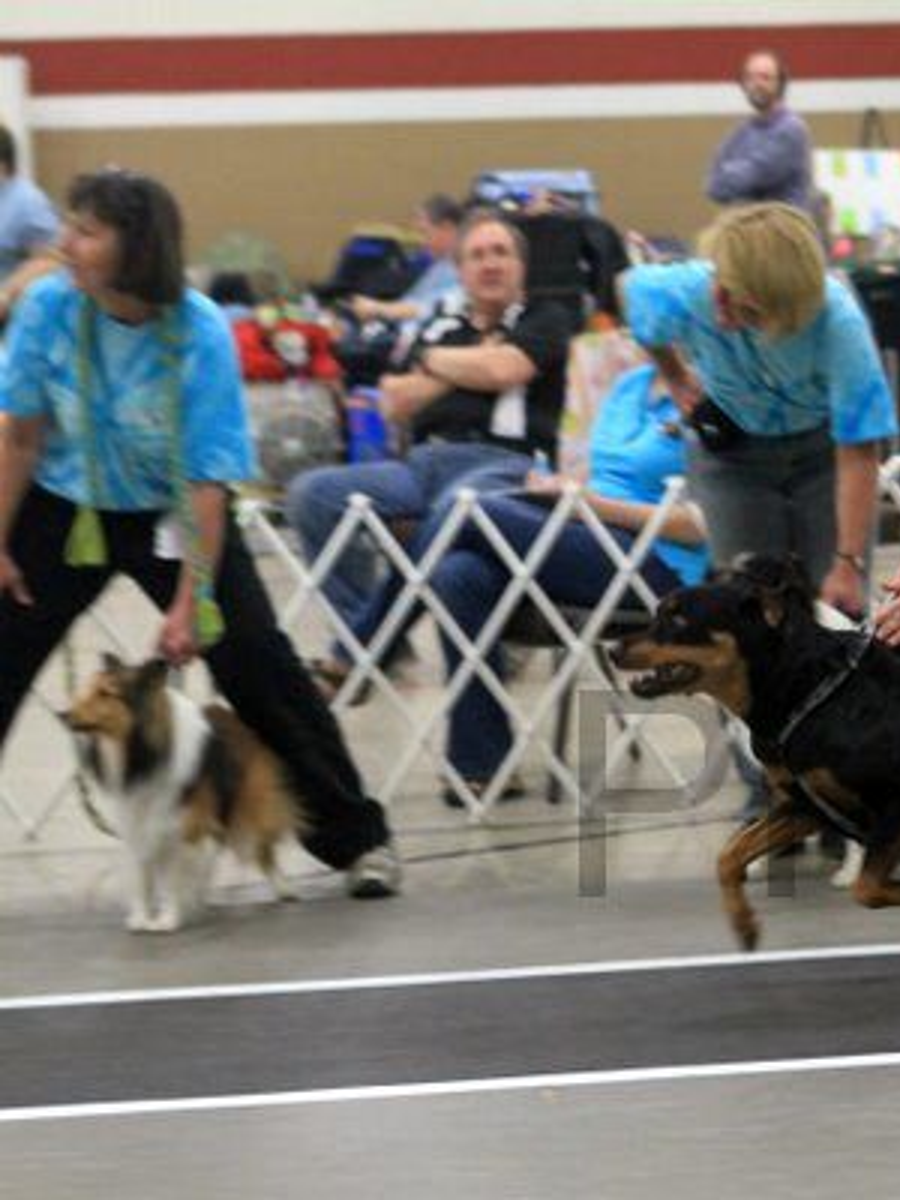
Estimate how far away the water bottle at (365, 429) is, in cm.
1820.6
